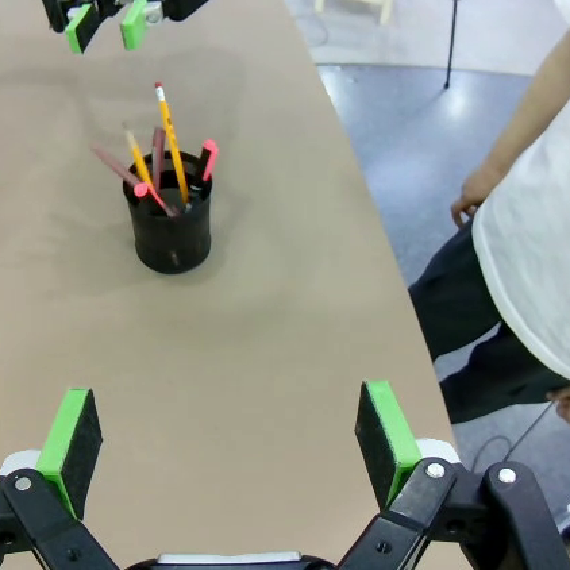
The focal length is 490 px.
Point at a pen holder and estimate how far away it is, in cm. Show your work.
Position in the image: (173, 245)
Endpoints: (163, 167), (185, 270)
Size in pixels = sqrt((185 - 163)^2 + (270 - 167)^2) = 105 px
Real size ≈ 10.8 cm
Distance = focal length * real size / size in pixels = 490 * 10.8 / 105 = 50.4 cm
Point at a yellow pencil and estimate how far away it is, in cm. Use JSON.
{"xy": [143, 170], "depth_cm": 43.6}
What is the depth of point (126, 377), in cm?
44.8
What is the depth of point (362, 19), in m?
2.532
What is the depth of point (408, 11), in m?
2.643
